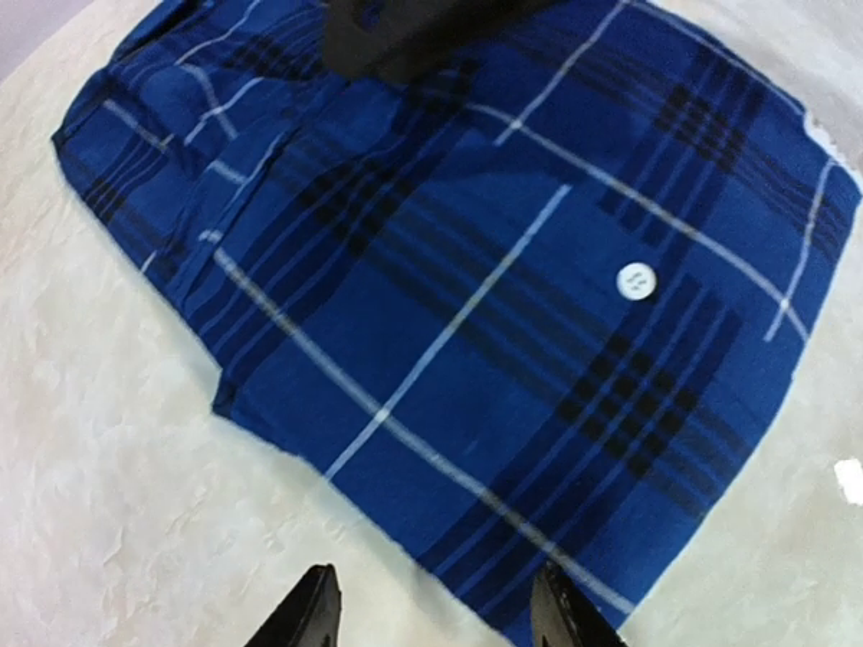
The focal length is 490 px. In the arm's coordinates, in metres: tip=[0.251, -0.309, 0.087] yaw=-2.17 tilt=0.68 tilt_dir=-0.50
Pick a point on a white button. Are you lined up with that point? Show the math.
White button: pixel (636, 281)
Where the gripper would land, going straight down: (449, 542)
Gap right in the picture: about 0.063 m
Gap up in the picture: about 0.085 m
Picture right, in the arm's axes = (cos(yaw), sin(yaw)) = (cos(-2.17), sin(-2.17)) = (-0.564, -0.826)
Picture up, in the arm's axes = (-sin(yaw), cos(yaw)) = (0.826, -0.564)
Move = gap right * picture right + gap up * picture up = 0.063 * (-0.564, -0.826) + 0.085 * (0.826, -0.564) = (0.035, -0.100) m
Goal = tip + move = (0.251, -0.309) + (0.035, -0.100) = (0.286, -0.409) m
Distance to move = sqrt(0.035^2 + (-0.100)^2) = 0.106 m
Lined up (within 0.02 m)? 0.106 >= 0.02, so no
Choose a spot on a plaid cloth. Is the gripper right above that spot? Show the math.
Plaid cloth: pixel (390, 259)
Where the gripper would land, going straight down: (449, 542)
Gap right in the picture: about -0.021 m
Gap up in the picture: about 0.096 m
Picture right, in the arm's axes = (cos(yaw), sin(yaw)) = (cos(-2.17), sin(-2.17)) = (-0.564, -0.826)
Picture up, in the arm's axes = (-sin(yaw), cos(yaw)) = (0.826, -0.564)
Move = gap right * picture right + gap up * picture up = -0.021 * (-0.564, -0.826) + 0.096 * (0.826, -0.564) = (0.091, -0.037) m
Goal = tip + move = (0.251, -0.309) + (0.091, -0.037) = (0.342, -0.346) m
Distance to move = sqrt(0.091^2 + (-0.037)^2) = 0.098 m
Lined up (within 0.02 m)? 0.098 >= 0.02, so no
